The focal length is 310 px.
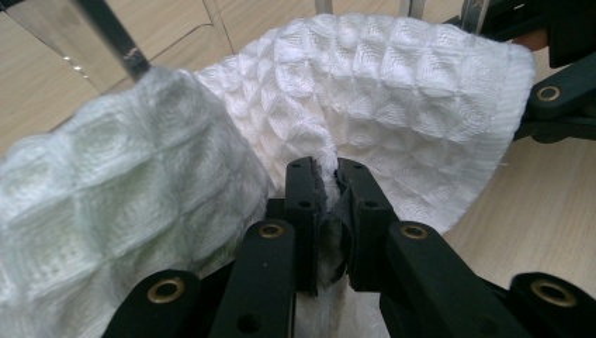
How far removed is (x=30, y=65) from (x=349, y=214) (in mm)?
316

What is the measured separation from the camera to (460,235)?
14.0 centimetres

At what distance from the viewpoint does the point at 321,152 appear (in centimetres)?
10.6

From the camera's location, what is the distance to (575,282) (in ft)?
0.41

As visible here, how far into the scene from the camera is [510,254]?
0.438 ft

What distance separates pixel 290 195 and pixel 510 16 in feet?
0.39

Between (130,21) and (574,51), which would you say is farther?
(130,21)

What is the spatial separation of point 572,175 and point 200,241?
0.18m

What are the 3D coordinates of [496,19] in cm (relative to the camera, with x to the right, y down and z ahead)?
(8.2, -6.2, 12.4)

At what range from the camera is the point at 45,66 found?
255 millimetres

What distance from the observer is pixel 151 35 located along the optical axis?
0.26 metres

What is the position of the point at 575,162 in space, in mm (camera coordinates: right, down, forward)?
(139, -3, 152)

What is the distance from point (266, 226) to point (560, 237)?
14.0cm

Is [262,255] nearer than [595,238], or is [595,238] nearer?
[262,255]

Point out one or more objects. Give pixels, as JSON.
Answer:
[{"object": "cloth", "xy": [392, 90]}]

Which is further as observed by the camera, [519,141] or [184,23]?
[184,23]

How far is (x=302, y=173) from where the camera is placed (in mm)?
94

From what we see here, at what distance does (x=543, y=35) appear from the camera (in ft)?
0.40
